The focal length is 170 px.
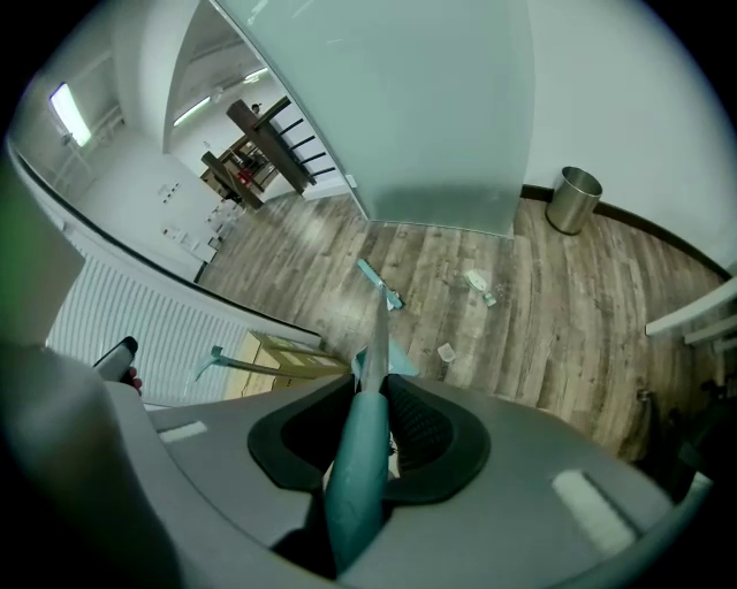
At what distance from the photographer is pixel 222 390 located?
510 millimetres

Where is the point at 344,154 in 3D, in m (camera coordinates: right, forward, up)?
(-0.135, 0.757, 0.703)

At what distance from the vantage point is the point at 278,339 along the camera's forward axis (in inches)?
26.35

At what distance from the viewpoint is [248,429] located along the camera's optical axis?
0.042m

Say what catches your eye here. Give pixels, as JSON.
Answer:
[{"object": "thin stick", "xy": [278, 368]}]

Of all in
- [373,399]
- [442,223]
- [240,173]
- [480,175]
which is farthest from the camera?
[240,173]

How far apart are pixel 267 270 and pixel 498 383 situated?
1.897 metres

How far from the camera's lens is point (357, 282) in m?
1.036

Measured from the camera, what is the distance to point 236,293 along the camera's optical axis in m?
1.678

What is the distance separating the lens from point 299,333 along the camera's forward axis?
841 mm

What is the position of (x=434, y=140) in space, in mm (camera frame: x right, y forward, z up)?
(246, 523, 579)

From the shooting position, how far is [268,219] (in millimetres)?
2130

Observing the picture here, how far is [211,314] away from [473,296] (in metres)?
1.059

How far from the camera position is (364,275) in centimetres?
103.3

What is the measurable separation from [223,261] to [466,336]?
3384mm

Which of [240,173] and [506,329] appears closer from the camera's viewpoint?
[506,329]

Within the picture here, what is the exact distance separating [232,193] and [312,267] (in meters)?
3.740

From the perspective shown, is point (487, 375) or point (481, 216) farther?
point (481, 216)
